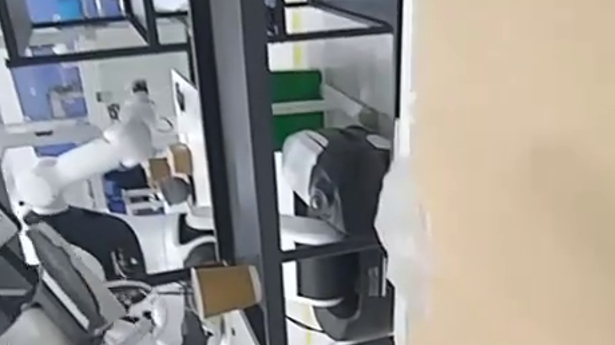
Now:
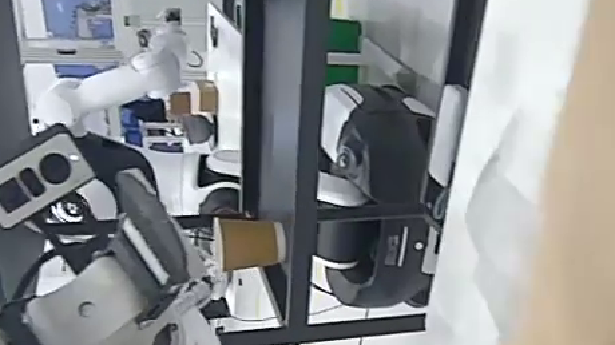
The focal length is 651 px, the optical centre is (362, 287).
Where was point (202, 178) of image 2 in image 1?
[183, 235]
